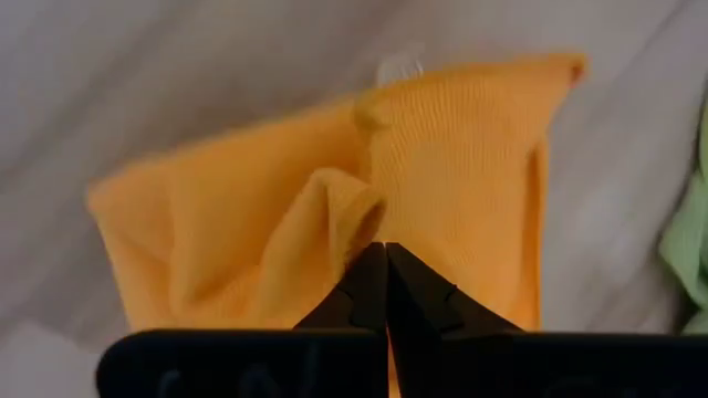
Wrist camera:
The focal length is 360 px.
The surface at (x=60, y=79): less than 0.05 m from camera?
No
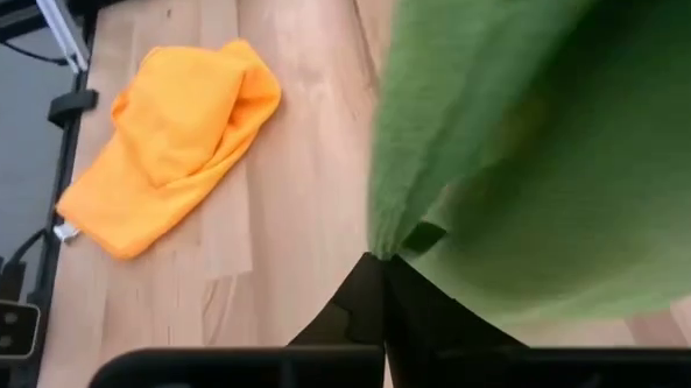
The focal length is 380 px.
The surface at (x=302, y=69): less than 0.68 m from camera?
Yes
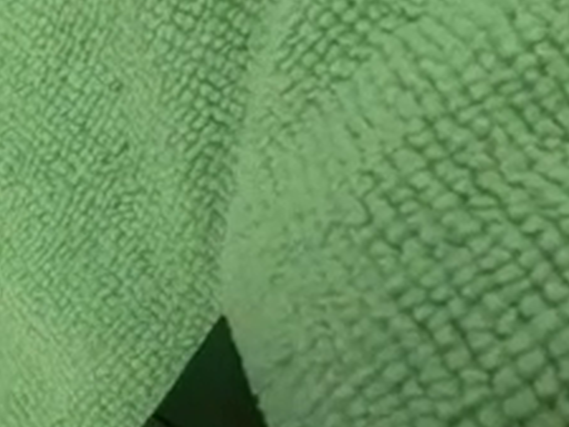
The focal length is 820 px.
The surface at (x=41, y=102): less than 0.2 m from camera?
Yes
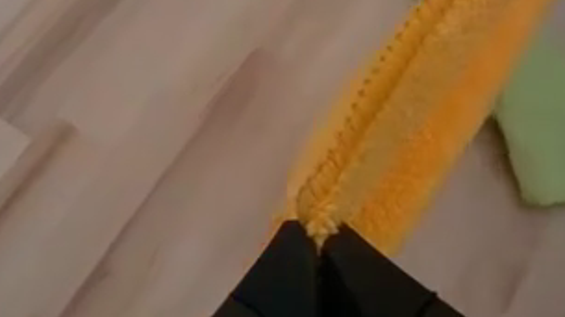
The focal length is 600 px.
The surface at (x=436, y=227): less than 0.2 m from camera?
No
